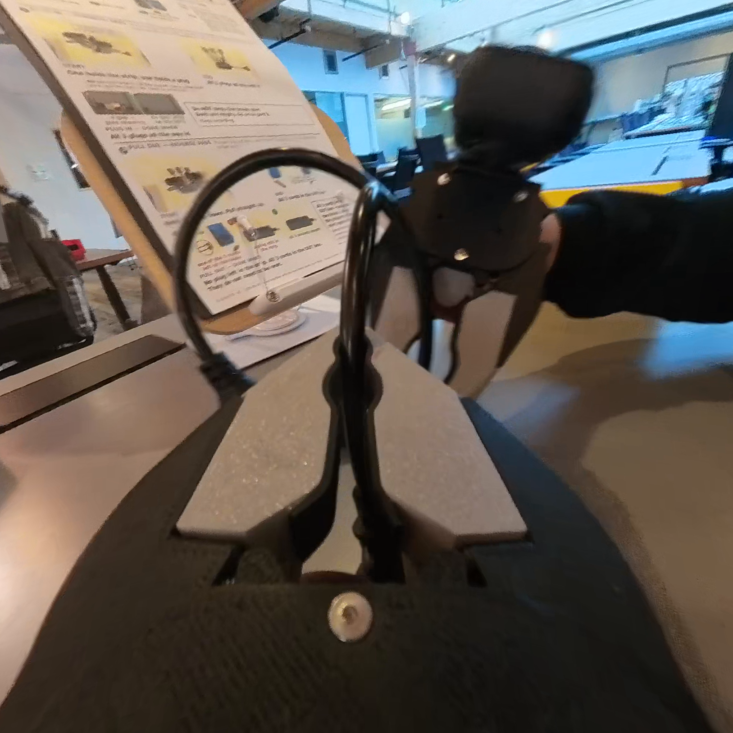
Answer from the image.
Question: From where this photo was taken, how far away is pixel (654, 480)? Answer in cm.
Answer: ~22.7cm

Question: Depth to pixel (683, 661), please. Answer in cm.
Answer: ~15.2cm

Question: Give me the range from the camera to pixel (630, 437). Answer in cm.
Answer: ~25.8cm

